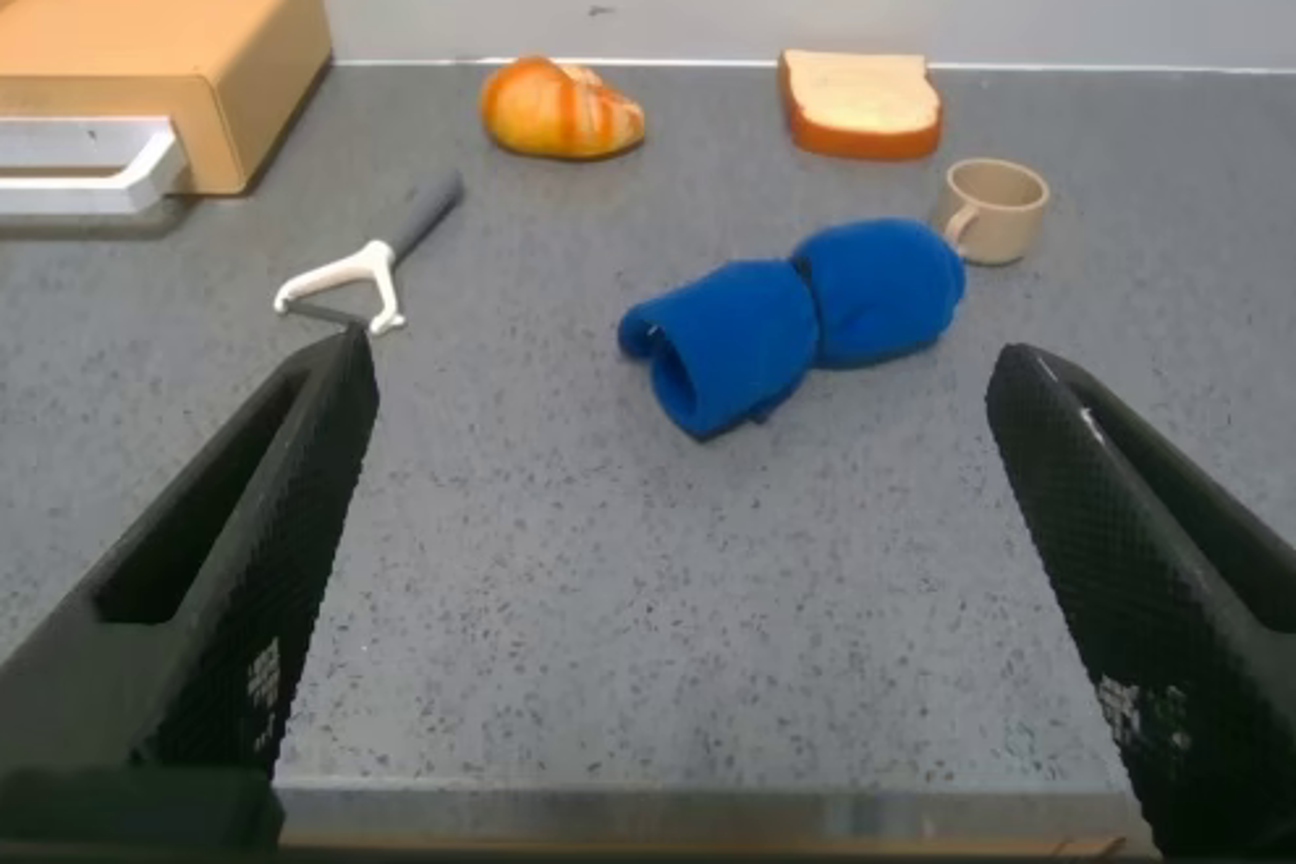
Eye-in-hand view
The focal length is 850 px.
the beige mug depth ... 44.4 cm.
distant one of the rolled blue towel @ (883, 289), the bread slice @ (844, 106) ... The bread slice.
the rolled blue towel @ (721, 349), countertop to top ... 5.1 cm.
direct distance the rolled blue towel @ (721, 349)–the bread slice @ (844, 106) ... 30.3 cm.
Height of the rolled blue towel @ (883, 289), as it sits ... 5.2 cm.
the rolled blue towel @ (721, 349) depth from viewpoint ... 35.1 cm.
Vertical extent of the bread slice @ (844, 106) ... 1.7 cm.
